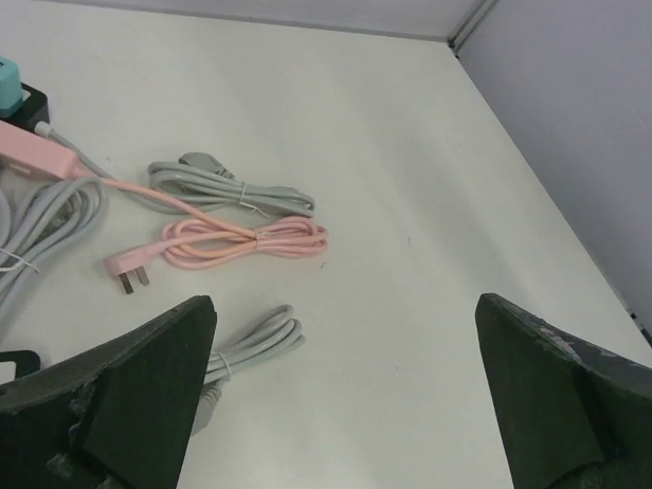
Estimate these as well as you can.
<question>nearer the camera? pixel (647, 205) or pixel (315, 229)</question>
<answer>pixel (315, 229)</answer>
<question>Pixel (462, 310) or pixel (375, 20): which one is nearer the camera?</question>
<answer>pixel (462, 310)</answer>
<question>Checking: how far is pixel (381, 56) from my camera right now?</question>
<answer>78 cm</answer>
